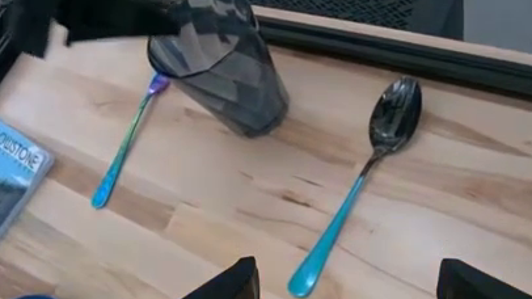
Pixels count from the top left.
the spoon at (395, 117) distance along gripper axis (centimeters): 27
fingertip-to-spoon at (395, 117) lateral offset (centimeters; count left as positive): -6
